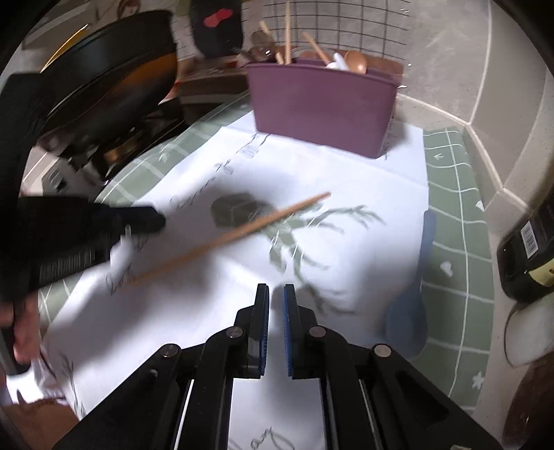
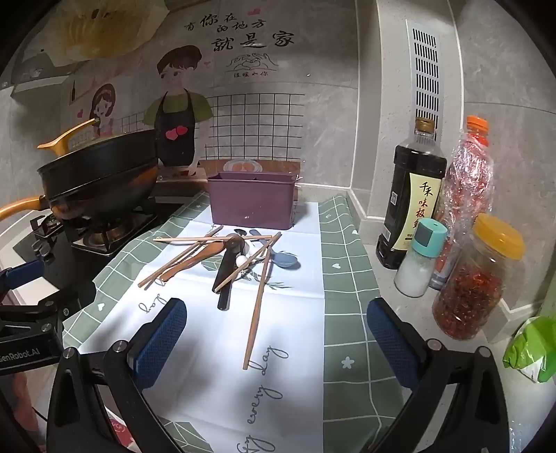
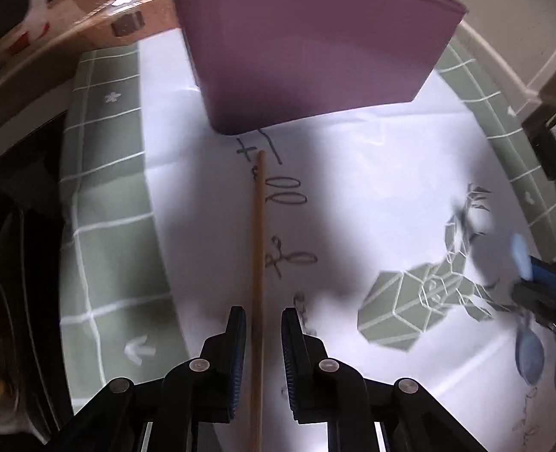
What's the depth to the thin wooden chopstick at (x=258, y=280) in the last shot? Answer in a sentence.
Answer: The camera sees the thin wooden chopstick at (x=258, y=280) in the last shot at a depth of 5.3 inches.
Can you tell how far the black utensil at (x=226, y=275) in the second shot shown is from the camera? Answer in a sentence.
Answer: The z-distance from the camera to the black utensil at (x=226, y=275) in the second shot shown is 12.1 inches.
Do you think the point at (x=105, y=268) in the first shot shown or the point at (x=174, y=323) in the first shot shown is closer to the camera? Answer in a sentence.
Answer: Out of the point at (x=105, y=268) in the first shot shown and the point at (x=174, y=323) in the first shot shown, closest to the camera is the point at (x=174, y=323) in the first shot shown.
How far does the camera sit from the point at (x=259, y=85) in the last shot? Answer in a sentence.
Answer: The scene depth at the point at (x=259, y=85) in the last shot is 5.1 inches.
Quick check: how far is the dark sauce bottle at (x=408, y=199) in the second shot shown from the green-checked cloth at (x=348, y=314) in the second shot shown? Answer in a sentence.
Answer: The dark sauce bottle at (x=408, y=199) in the second shot shown and the green-checked cloth at (x=348, y=314) in the second shot shown are 7.7 inches apart.
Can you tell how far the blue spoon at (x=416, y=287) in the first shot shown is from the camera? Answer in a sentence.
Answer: Measured from the camera, the blue spoon at (x=416, y=287) in the first shot shown is 5.4 inches away.
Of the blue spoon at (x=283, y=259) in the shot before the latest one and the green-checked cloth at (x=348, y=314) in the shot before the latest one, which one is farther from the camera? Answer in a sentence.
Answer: Between the green-checked cloth at (x=348, y=314) in the shot before the latest one and the blue spoon at (x=283, y=259) in the shot before the latest one, the greater distance from the camera belongs to the blue spoon.
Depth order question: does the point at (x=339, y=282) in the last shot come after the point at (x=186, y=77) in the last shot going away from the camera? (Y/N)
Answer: N
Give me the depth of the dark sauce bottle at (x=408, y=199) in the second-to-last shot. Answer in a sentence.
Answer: Seen from the camera, the dark sauce bottle at (x=408, y=199) in the second-to-last shot lies at a depth of 11.1 inches.
